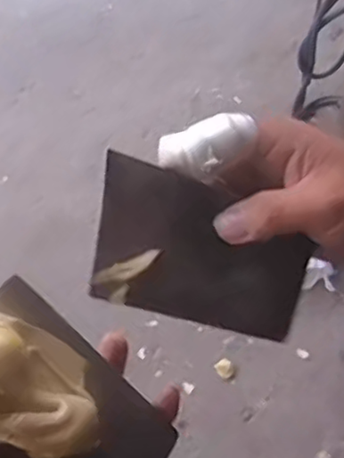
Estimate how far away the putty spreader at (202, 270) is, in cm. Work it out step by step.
Edge pixels: (99, 220), (302, 285)
Physical size ≈ 11.5 cm
Size in pixels = √((302 − 99)² + (285 − 220)²) = 213 px
Focal length ≈ 640 px
Depth = focal length × physical size ÷ size in pixels = 640 × 11.5 ÷ 213 = 34.6 cm
